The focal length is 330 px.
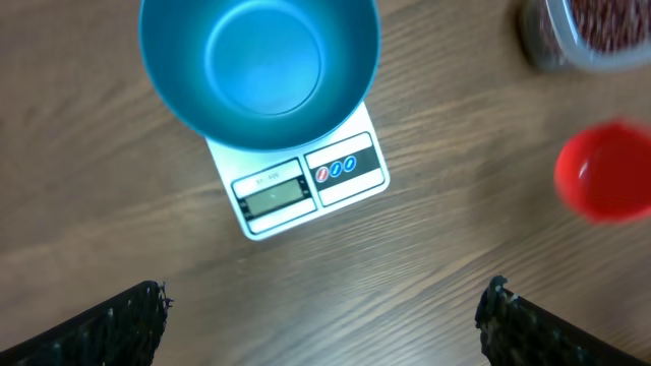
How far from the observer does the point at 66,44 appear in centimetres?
30.8

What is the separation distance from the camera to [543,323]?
71mm

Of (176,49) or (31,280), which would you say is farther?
(31,280)

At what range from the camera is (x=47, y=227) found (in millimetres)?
308

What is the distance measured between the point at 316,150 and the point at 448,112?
0.496ft

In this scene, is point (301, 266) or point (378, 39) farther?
point (301, 266)

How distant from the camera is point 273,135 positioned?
273 mm

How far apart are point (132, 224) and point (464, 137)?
34.9cm

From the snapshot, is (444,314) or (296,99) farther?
(444,314)

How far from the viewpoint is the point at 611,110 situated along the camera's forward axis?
37.6 centimetres

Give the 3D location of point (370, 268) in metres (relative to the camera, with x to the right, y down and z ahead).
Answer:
(0.046, 0.089, 0.345)

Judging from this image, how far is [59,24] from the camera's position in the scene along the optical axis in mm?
308

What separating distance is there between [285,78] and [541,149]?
29.1 centimetres

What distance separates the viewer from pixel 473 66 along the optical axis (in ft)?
1.167

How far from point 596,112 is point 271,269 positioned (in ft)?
1.323

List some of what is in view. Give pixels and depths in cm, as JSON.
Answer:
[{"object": "white scale", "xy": [306, 188], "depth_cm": 31.8}, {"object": "blue bowl", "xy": [259, 65], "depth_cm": 29.2}]

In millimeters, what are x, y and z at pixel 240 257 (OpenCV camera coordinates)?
(-86, 74, 329)

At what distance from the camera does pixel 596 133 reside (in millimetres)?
221
